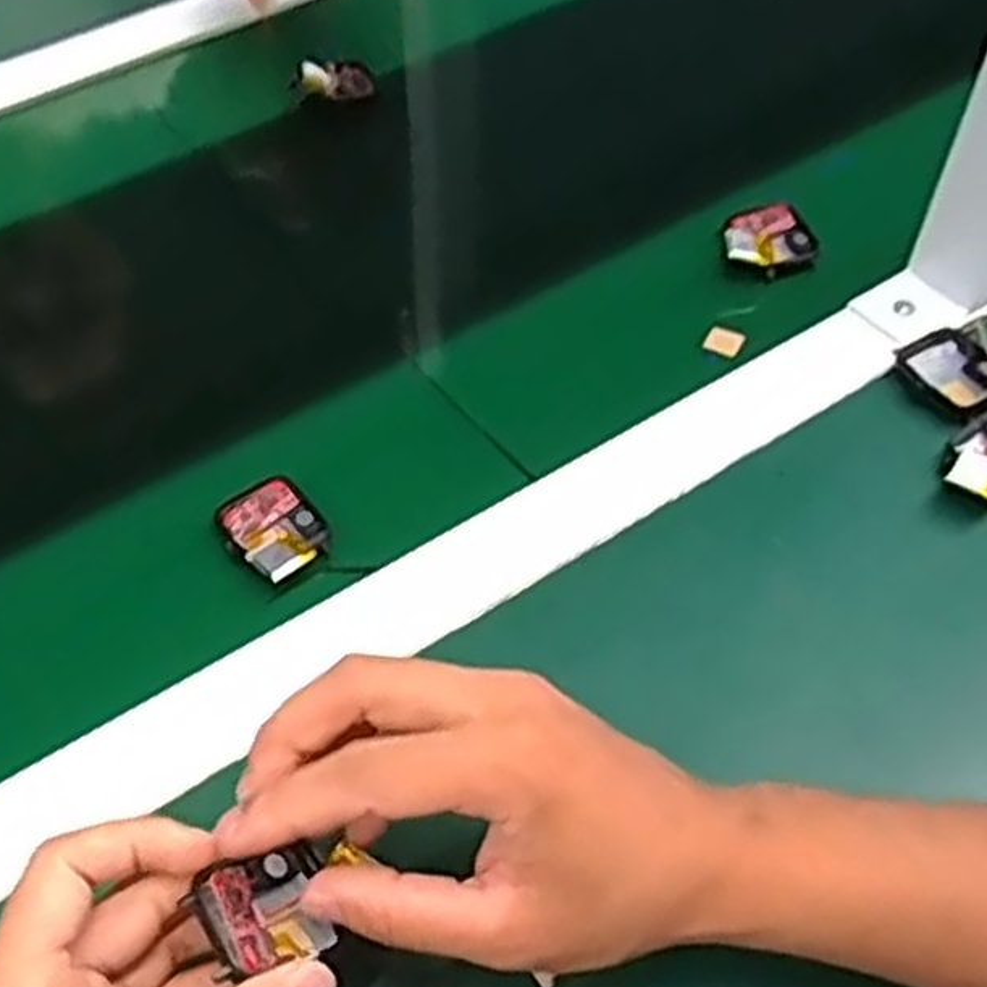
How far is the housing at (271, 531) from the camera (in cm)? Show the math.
Edge pixels: (246, 489), (302, 570)
Actual size ≈ 4.1 cm
Size in pixels = √((302 − 246)² + (570 − 489)²) = 98 px
Focal length ≈ 1180 px
Depth = focal length × actual size ÷ size in pixels = 1180 × 4.1 ÷ 98 = 49.4 cm
